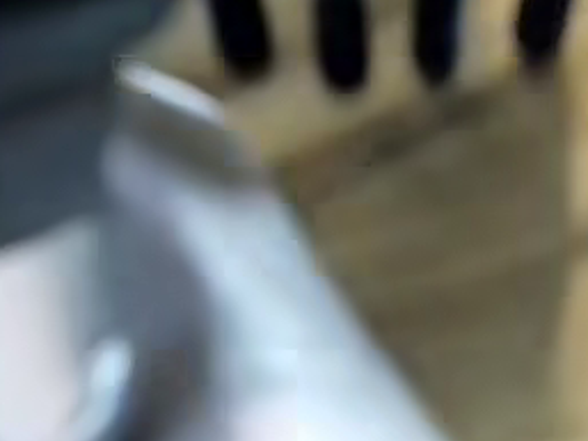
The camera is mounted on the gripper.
more distant: the surface at (339, 286) or the surface at (53, 364)	surface at (339, 286)
more distant: the surface at (90, 76) or the surface at (353, 341)	surface at (353, 341)
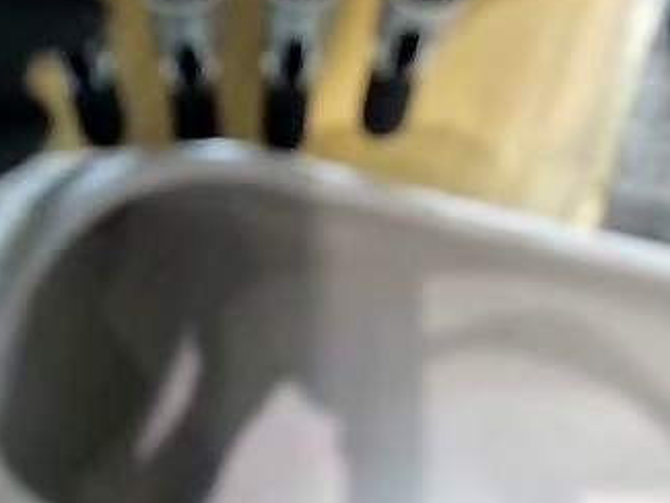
more distant: the surface at (229, 147) or the surface at (652, 114)	surface at (652, 114)
more distant: the surface at (625, 415) or the surface at (161, 165)	surface at (625, 415)
